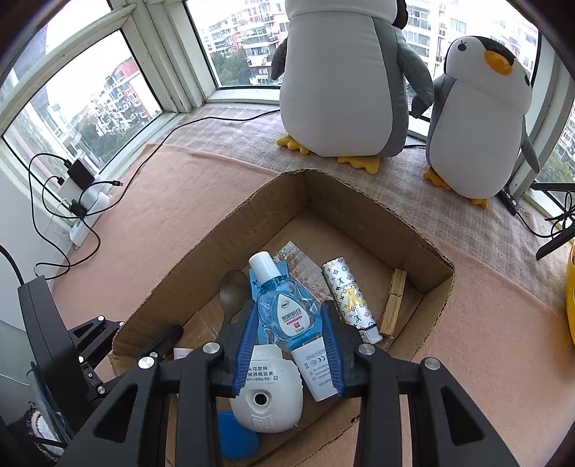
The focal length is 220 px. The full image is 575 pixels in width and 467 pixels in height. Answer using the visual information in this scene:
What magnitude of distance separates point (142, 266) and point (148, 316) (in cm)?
12.0

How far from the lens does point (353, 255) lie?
208mm

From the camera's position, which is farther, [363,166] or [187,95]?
[187,95]

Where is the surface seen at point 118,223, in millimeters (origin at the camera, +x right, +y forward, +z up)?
(-303, 308, 47)

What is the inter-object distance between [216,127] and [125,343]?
406mm

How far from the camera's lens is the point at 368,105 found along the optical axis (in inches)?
7.72

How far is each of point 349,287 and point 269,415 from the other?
0.391 ft

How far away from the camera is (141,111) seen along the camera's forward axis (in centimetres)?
39.3

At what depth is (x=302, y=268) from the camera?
0.210m

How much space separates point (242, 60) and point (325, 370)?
1.850 feet

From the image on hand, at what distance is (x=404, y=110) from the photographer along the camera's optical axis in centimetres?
20.0

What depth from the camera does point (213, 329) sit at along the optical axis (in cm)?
19.8

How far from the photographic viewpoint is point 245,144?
0.332 m

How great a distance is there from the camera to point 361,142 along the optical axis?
0.783 feet

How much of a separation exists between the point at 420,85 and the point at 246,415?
339 mm

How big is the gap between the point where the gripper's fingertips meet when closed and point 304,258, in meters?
0.091

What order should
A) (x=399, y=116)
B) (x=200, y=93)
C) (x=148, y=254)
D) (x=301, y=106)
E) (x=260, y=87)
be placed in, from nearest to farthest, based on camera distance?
(x=399, y=116) → (x=301, y=106) → (x=148, y=254) → (x=260, y=87) → (x=200, y=93)

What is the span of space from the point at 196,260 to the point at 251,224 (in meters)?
0.059

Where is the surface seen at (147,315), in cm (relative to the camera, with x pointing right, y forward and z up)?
(-12.9, 16.6, -6.0)

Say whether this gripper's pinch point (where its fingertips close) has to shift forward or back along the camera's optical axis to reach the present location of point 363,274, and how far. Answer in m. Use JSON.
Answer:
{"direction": "forward", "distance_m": 0.069}

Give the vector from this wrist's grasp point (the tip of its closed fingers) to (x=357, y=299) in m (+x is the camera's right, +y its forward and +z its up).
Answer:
(0.056, 0.046, -0.005)

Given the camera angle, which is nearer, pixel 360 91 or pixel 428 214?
pixel 360 91

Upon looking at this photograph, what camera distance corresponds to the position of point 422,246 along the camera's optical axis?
14.4 centimetres

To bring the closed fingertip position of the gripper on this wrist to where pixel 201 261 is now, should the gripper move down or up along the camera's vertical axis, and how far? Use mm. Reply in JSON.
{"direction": "up", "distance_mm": 26}

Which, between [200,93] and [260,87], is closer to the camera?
[260,87]

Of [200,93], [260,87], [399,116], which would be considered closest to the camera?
[399,116]

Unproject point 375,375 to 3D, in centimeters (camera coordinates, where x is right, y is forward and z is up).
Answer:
(2.8, 6.0, -4.1)
